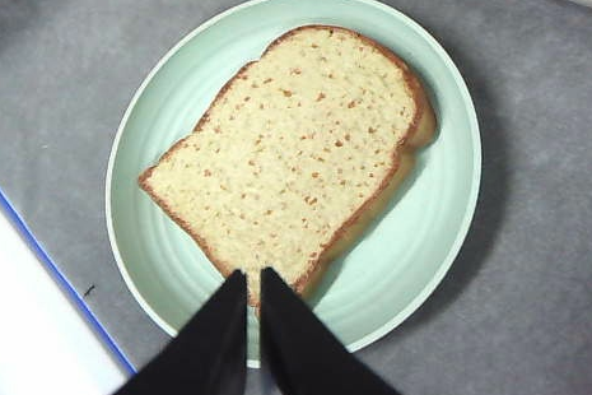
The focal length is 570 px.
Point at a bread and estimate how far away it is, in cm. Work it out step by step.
Pixel: (301, 148)
Edges: (206, 252), (393, 54)
Span in pixels = sqrt((393 - 206)**2 + (252 - 54)**2) = 272 px
Actual span ~ 13.8 cm
Depth = focal length * actual span / span in pixels = 570 * 13.8 / 272 = 28.9 cm
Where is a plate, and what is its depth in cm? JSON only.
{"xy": [383, 279], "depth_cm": 27.4}
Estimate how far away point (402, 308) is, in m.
0.254
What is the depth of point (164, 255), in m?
0.316
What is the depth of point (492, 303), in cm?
25.6
